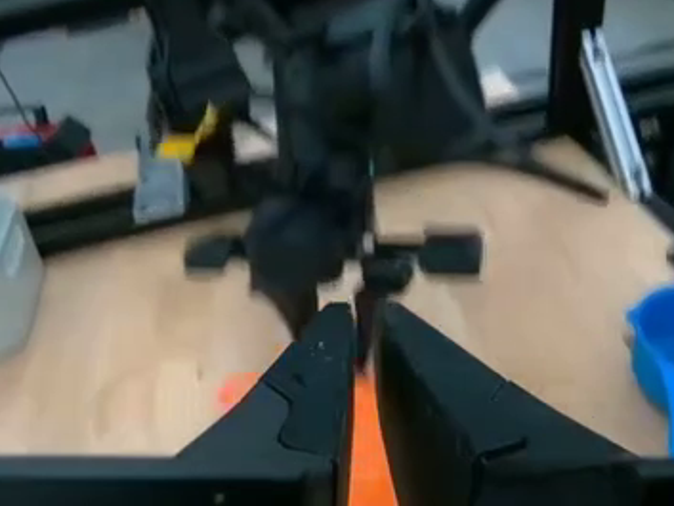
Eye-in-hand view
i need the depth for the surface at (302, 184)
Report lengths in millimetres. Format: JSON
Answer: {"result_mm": 332}
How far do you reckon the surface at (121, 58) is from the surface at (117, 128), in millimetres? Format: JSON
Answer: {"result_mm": 841}
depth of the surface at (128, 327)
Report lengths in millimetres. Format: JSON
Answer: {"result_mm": 503}
